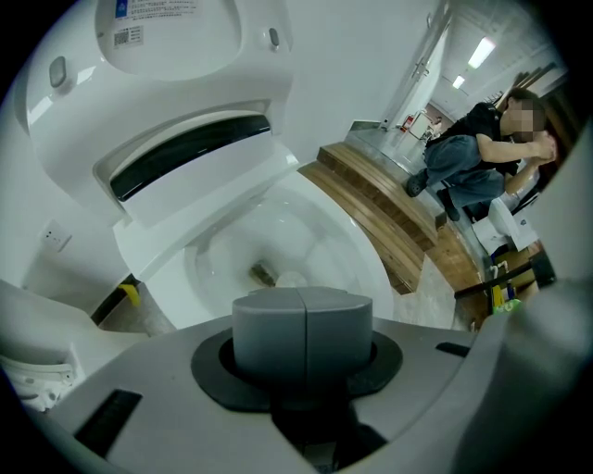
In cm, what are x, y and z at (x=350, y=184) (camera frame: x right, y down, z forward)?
(37.8, -37.0, 88.8)

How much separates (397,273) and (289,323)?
2.681ft

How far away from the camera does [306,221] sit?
1.210 ft

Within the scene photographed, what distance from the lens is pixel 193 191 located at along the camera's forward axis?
18.7 centimetres

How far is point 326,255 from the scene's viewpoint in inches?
14.20

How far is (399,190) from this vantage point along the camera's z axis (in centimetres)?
84.3

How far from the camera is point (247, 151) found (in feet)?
0.77

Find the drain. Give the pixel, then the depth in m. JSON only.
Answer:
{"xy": [263, 272], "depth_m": 0.485}

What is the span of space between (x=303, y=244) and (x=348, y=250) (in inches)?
5.51

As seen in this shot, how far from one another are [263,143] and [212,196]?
152 millimetres

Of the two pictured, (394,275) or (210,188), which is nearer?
(210,188)

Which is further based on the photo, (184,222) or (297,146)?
(297,146)

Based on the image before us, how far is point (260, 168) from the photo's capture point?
27.4 centimetres

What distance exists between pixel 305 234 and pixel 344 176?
0.72 metres

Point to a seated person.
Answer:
(464, 158)

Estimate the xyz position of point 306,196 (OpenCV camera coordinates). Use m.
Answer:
(0.025, -0.098, 0.319)

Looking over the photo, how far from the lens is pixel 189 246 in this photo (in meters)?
0.21

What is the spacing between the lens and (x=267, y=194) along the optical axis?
1.095 ft

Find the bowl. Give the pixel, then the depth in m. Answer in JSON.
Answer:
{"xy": [324, 240], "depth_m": 0.350}

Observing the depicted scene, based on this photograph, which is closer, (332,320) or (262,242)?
(332,320)
